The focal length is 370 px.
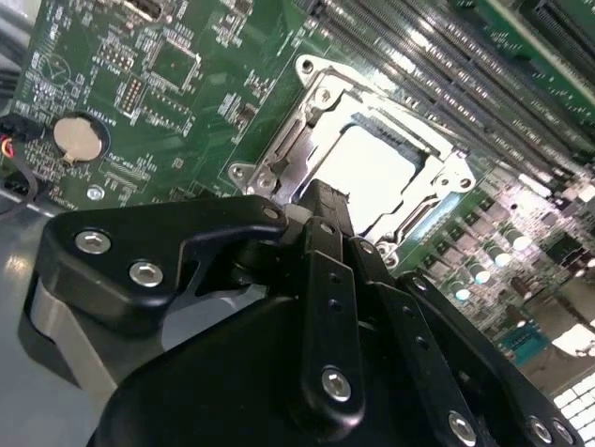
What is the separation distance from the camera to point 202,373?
0.062m

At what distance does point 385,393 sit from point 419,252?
0.140m

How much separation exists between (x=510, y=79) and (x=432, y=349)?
132mm

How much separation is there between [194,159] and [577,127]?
0.577 ft

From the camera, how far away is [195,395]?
0.058 metres

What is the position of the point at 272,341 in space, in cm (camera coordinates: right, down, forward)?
(-0.5, 2.4, 7.5)

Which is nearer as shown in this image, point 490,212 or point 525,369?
point 490,212

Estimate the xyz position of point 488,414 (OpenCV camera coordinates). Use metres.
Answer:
(0.045, 0.045, 0.086)

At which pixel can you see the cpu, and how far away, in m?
[373,172], 0.171 m

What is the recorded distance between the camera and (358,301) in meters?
0.106

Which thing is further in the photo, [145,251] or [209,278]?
[209,278]

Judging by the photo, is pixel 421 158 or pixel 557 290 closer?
pixel 421 158

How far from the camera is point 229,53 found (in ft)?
0.498

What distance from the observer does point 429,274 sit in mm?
206

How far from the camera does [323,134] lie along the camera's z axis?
0.532 feet

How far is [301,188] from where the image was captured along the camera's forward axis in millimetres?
174

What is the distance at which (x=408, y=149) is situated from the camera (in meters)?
0.169

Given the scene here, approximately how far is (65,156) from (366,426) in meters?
0.167
